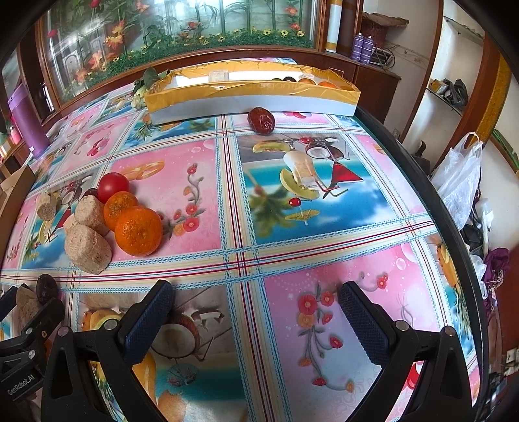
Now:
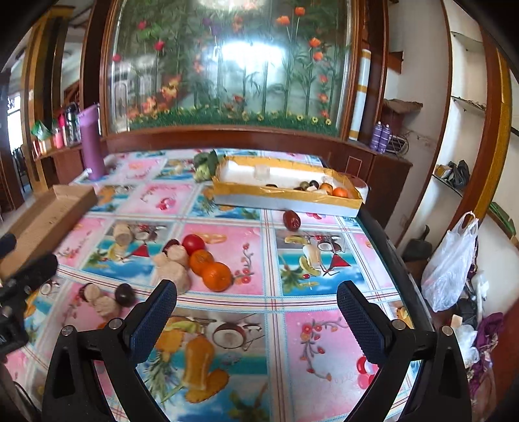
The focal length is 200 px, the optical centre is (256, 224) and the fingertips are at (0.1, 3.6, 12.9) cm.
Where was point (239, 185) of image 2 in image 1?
[178, 89]
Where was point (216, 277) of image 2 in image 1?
[132, 233]
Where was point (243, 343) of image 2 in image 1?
[196, 347]
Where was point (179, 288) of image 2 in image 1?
[94, 264]
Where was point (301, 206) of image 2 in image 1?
[273, 103]
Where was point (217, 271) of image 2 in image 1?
[132, 224]
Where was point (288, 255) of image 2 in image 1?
[261, 171]
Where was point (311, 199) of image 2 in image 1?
[286, 91]
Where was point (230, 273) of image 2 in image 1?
[160, 219]
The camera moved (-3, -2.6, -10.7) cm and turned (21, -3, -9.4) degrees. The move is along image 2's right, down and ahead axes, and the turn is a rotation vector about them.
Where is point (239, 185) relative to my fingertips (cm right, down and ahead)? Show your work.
In image 1: (178, 89)
Lens distortion: too large to triangulate
Estimated depth ~ 33.4 cm
Right of the camera = (x - centre x) * depth / focal length = (239 - 256) * 33.4 / 200 = -2.8 cm
Down from the camera = (y - centre y) * depth / focal length = (185 - 224) * 33.4 / 200 = -6.5 cm
Offset = (right, down, depth) - fingertips = (-2.8, -6.5, 33.4) - (0.1, 3.6, 12.9) = (-2.9, -10.1, 20.5) cm
If I closed now, would that point be between the fingertips? no
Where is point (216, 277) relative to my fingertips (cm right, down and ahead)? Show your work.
In image 1: (132, 233)
Lens distortion: too large to triangulate
Estimated depth ~ 20.8 cm
Right of the camera ~ -4.3 cm
Down from the camera ~ 5.8 cm
Offset = (right, down, depth) - fingertips = (-4.3, 5.8, 20.8) - (0.1, 3.6, 12.9) = (-4.4, 2.2, 7.9) cm
If I closed now, would that point be between the fingertips? no
